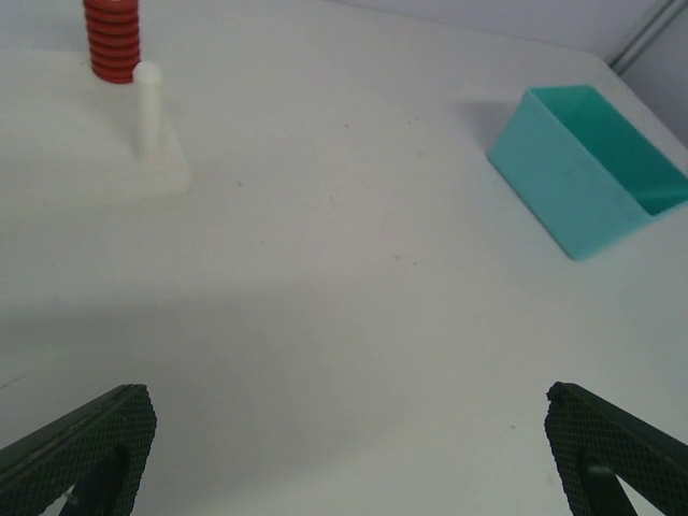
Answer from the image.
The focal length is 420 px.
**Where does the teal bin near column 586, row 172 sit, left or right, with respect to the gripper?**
right

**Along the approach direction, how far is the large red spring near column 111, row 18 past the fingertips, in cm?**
20.1 cm

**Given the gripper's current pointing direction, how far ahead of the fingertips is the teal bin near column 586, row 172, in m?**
0.246 m

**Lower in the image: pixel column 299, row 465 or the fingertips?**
pixel column 299, row 465

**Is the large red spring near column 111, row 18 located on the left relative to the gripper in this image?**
yes

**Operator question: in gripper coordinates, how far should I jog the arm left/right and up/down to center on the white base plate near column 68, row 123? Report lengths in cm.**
16.0 cm to the left; 4.1 cm up

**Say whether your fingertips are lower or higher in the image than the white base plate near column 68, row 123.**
lower

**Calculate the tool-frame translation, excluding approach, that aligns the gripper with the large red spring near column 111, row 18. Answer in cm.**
13.2 cm to the left; 9.5 cm up

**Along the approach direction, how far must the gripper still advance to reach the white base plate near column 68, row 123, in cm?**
18.2 cm

